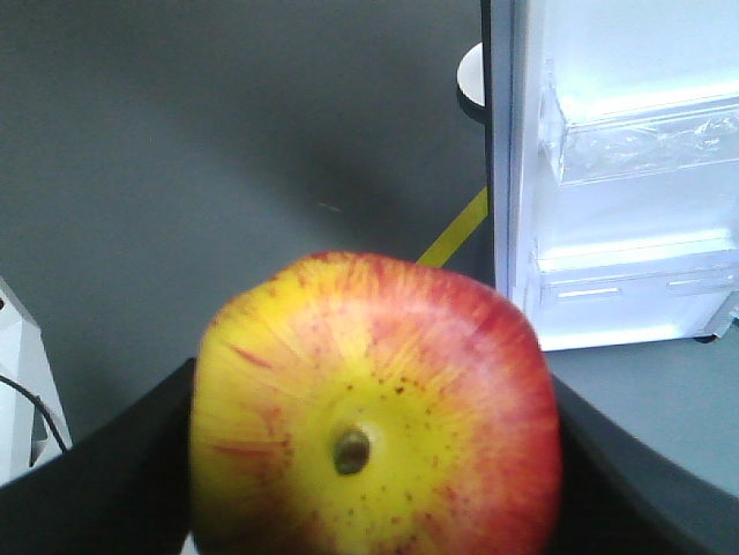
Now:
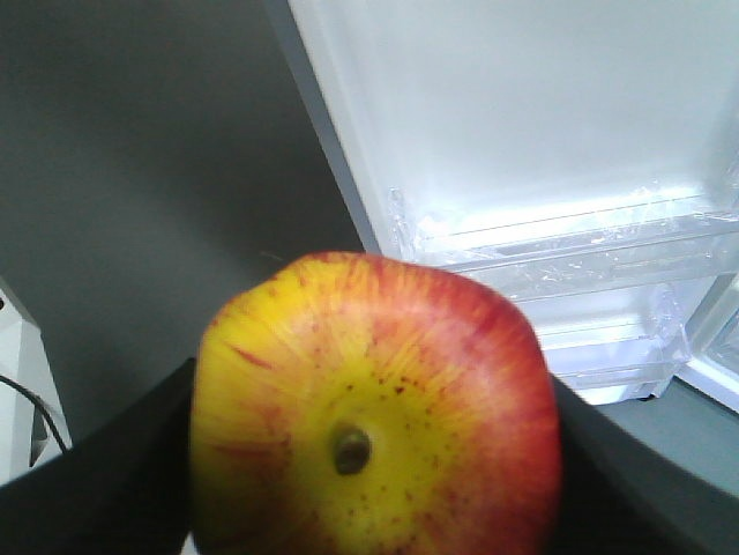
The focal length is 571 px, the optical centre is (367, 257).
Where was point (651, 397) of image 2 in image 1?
[713, 337]
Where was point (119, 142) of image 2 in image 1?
[176, 104]
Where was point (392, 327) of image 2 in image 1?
moved
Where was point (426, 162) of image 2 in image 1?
[580, 35]
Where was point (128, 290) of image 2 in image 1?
[192, 240]
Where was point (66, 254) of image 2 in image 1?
[129, 207]
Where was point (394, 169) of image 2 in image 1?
[556, 35]
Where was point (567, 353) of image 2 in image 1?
[656, 265]
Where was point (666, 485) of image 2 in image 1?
on the gripper
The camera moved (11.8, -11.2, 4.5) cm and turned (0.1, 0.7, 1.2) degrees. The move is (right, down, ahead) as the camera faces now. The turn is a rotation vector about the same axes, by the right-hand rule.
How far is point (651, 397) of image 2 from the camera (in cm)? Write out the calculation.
In image 1: (713, 337)
Lens distortion: small
With the camera's turn undone = (713, 337) rotated by (-0.1, -0.7, -1.2) degrees = (705, 330)
Disparity in y = 330 - 397 = -67 px
Pixels from centre = 330 - 257 = 73 px
Depth = (focal length * move down - pixels from centre * move ahead) / disparity = (571 * (-11.2) - 73 * 4.5) / (-67) = (-6395.2 - 328.5) / (-67) = -6723.7 / (-67) = 100.4 cm
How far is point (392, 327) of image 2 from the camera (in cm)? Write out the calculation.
In image 1: it moved, so can't triangulate
Depth by eye: about 9.2 cm
